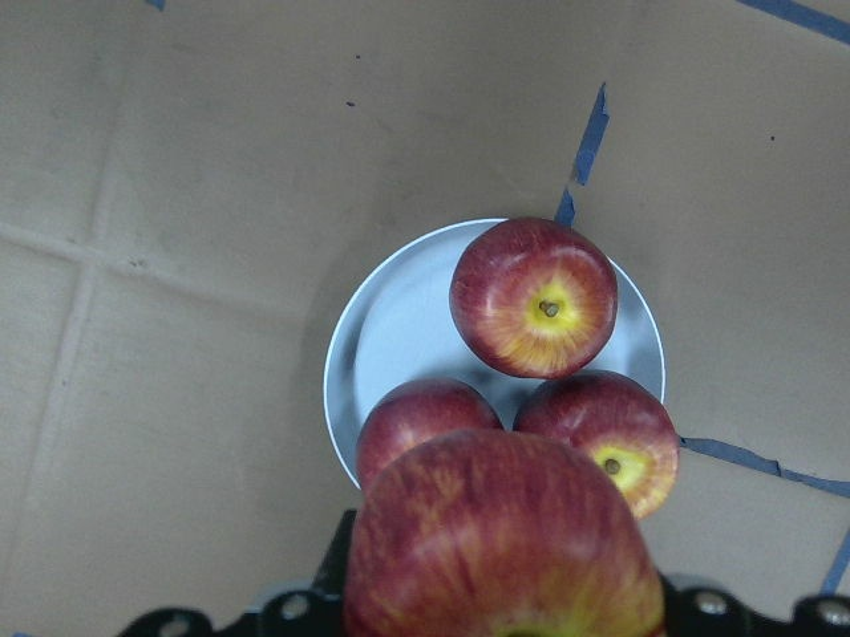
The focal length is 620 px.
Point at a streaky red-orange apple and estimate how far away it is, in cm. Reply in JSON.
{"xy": [492, 534], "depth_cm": 11.1}
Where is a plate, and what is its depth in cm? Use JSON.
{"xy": [396, 337], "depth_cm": 33.8}
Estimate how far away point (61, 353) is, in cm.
33.7
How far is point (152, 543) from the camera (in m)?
0.357
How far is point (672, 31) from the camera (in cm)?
32.1
